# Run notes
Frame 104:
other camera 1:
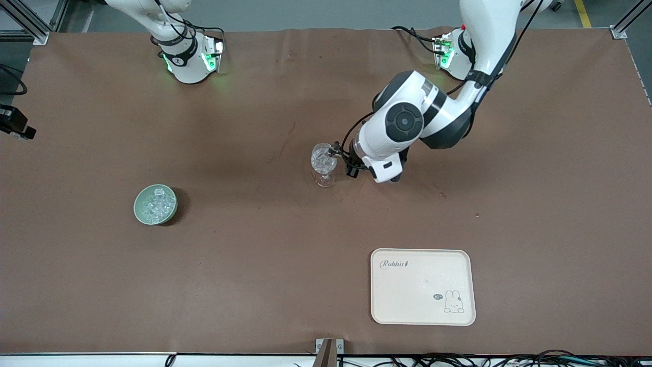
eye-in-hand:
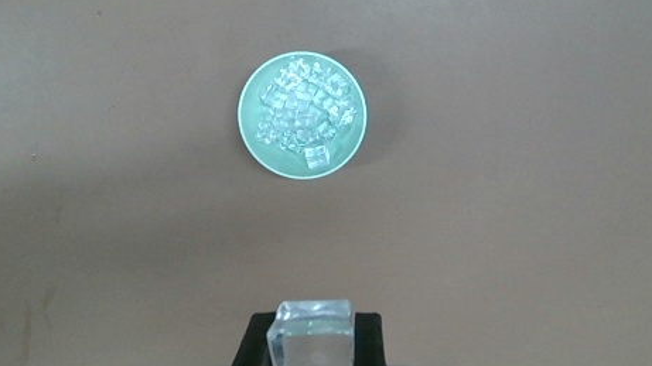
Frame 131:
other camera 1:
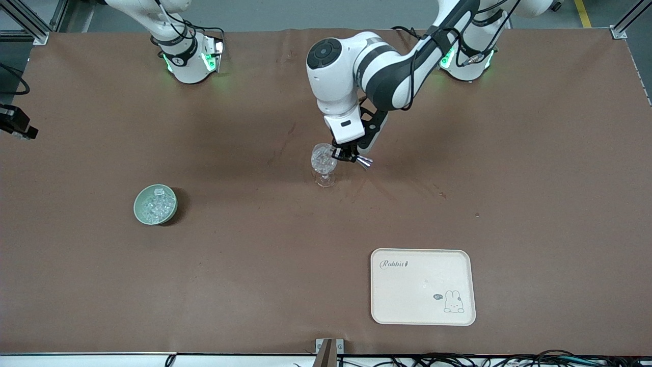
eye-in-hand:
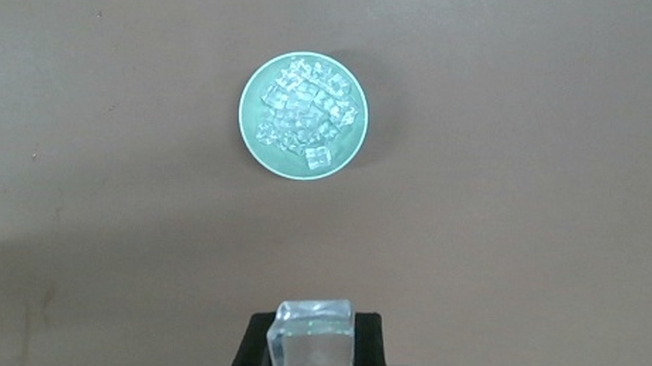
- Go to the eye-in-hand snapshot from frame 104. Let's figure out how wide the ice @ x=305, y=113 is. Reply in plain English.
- About 95 millimetres across.
